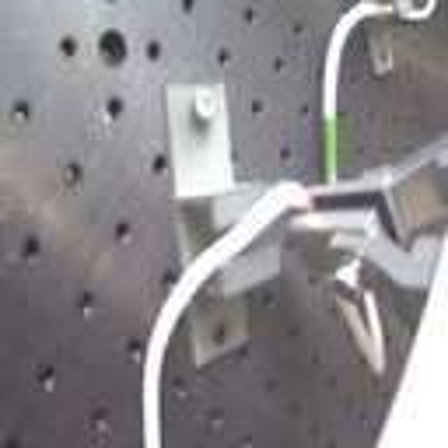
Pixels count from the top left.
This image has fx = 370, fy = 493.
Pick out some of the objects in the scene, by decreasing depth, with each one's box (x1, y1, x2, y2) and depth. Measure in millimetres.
- silver bolt: [192, 88, 214, 122], 146 mm
- black perforated metal panel: [0, 0, 448, 448], 125 mm
- silver metal bracket: [164, 84, 280, 368], 125 mm

